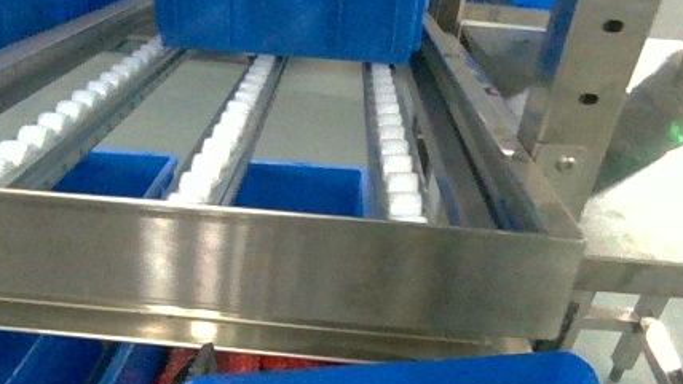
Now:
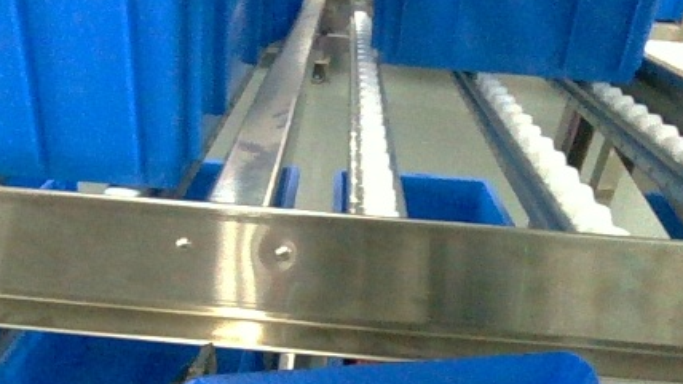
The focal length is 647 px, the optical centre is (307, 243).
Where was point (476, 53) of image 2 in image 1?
[252, 35]
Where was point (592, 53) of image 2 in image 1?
[363, 34]
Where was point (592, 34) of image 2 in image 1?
[362, 15]
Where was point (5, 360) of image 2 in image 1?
out of view
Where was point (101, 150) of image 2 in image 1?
out of view
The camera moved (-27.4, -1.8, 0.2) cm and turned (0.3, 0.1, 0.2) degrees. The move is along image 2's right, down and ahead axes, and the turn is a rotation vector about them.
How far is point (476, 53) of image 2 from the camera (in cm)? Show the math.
In image 1: (252, 35)
Lens distortion: small
Corrected for the turn = (252, 35) rotated by (-0.3, -0.1, -0.2) degrees = (250, 39)
Shift in x = 250 - 476 = -226 px
Pixels from centre = 250 - 307 = -57 px
Depth = (focal length * move right - pixels from centre * move ahead) / shift = (647 * (-27.4) - (-57) * 0.2) / (-226) = (-17727.8 - (-11.4)) / (-226) = -17716.4 / (-226) = 78.4 cm
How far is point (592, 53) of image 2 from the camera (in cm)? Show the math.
In image 1: (363, 34)
Lens distortion: small
Corrected for the turn = (363, 34) rotated by (-0.3, -0.1, -0.2) degrees = (361, 38)
Shift in x = 361 - 592 = -231 px
Pixels from centre = 361 - 307 = 54 px
Depth = (focal length * move right - pixels from centre * move ahead) / shift = (647 * (-27.4) - 54 * 0.2) / (-231) = (-17727.8 - 10.8) / (-231) = -17738.6 / (-231) = 76.8 cm
